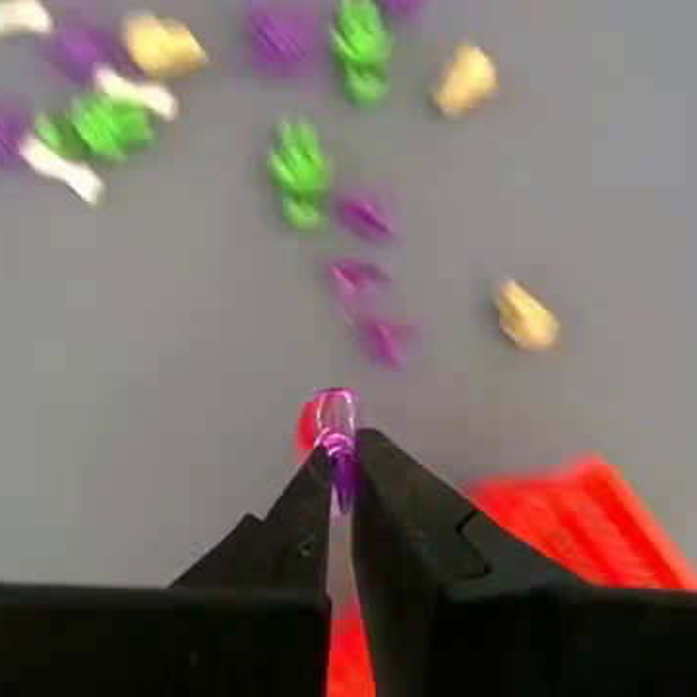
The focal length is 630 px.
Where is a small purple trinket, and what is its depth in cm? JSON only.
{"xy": [279, 37], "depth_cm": 22.1}
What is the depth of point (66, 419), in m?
0.213
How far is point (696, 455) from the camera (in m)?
0.254
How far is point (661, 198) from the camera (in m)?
0.254
